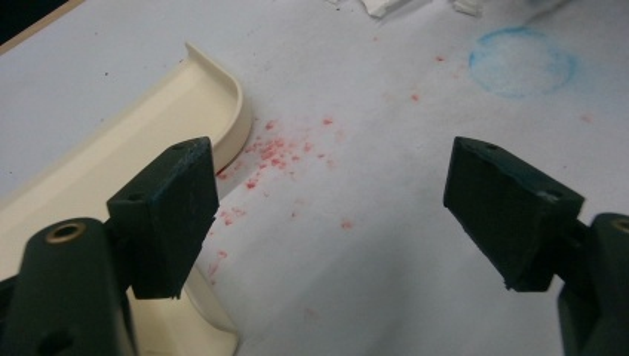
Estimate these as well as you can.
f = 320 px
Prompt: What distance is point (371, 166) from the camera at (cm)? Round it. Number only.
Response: 14

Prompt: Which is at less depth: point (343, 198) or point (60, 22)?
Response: point (343, 198)

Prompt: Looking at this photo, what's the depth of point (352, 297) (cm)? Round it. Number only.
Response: 12

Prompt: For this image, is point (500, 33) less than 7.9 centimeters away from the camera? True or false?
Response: False.

